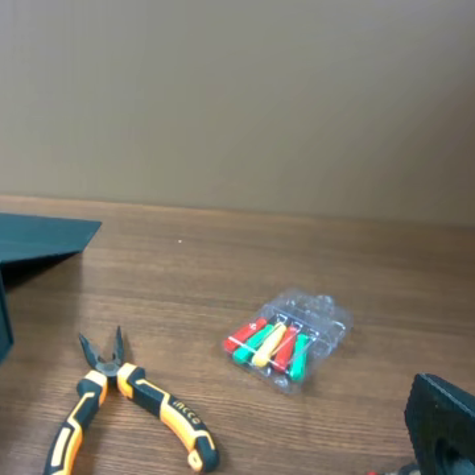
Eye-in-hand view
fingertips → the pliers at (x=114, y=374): 0.24 metres.
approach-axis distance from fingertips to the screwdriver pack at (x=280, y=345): 0.21 metres.
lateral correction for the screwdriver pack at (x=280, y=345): Right.
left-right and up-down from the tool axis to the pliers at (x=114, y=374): Left: 0.07 metres, down: 0.16 metres.
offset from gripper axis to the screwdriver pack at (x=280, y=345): Right: 0.06 metres, down: 0.16 metres.
